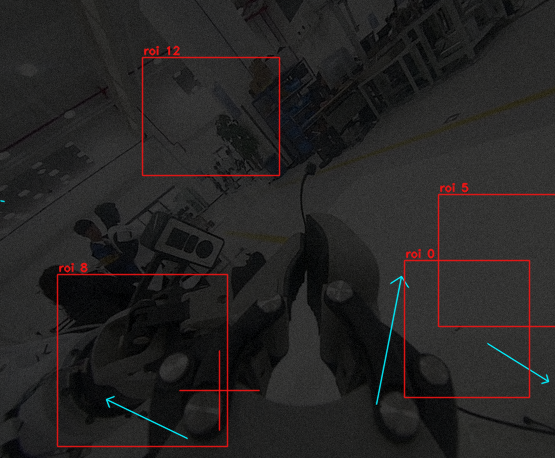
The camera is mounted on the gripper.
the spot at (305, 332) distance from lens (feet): 1.4
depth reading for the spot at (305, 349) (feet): 1.3
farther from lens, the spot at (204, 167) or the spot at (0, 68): spot at (204, 167)
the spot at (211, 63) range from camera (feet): 14.6
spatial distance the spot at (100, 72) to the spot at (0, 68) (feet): 6.3
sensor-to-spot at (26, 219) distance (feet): 21.0
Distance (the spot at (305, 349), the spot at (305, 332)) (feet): 0.1
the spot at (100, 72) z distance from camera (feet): 21.3
